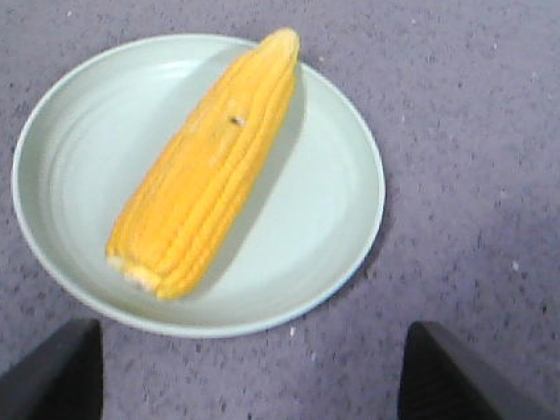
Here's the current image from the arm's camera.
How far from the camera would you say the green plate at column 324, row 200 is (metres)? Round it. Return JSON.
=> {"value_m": 0.35}
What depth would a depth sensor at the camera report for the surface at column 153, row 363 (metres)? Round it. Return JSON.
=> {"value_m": 0.29}
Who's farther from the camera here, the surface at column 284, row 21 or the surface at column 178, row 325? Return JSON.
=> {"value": "surface at column 284, row 21"}
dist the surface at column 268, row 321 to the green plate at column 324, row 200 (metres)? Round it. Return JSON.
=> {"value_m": 0.09}
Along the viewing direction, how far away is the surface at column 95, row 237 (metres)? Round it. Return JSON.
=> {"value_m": 0.32}
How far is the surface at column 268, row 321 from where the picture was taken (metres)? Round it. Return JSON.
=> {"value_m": 0.29}
